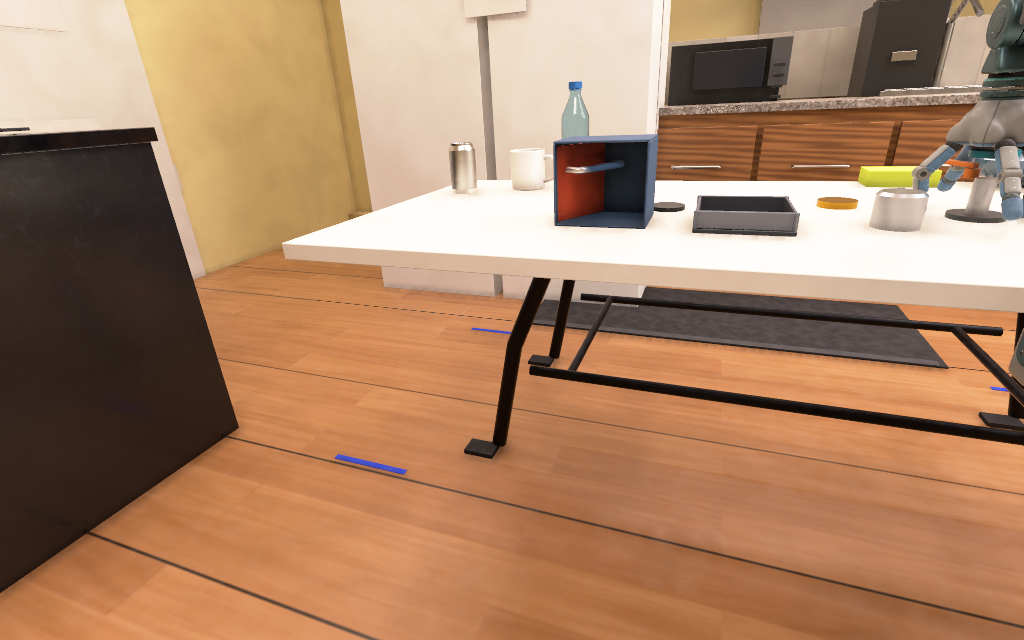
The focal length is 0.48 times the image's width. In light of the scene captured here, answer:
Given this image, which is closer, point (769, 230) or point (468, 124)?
point (769, 230)

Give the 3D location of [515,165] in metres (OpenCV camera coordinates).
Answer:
(0.009, -0.389, 1.270)

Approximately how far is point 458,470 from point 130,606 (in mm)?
772

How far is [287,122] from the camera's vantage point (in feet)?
12.76

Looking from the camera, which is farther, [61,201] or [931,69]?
[931,69]

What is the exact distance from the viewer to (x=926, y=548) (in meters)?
1.12

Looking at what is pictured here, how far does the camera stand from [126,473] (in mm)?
1352

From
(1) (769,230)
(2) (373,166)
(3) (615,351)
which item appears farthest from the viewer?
(2) (373,166)

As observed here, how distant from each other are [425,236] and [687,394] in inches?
29.23

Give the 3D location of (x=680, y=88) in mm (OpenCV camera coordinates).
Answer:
(924, -1269, 2769)

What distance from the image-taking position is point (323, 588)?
109.5cm

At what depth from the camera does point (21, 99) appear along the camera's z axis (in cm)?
237.6

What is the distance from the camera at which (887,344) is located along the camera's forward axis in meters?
1.98

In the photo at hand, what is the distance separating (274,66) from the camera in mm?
3725

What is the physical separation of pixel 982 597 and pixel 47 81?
12.828 feet

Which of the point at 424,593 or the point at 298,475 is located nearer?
the point at 424,593

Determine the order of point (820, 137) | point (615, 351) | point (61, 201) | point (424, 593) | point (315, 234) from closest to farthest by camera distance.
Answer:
point (315, 234) < point (424, 593) < point (61, 201) < point (615, 351) < point (820, 137)

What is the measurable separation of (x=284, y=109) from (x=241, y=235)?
1.05 metres

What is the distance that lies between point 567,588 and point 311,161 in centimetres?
402.5

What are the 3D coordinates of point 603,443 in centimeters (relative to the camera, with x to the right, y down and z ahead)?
(27.4, 36.9, 151.1)

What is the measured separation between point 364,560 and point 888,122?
261.0cm

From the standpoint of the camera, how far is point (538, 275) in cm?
73.5

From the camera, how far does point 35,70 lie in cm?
241.3
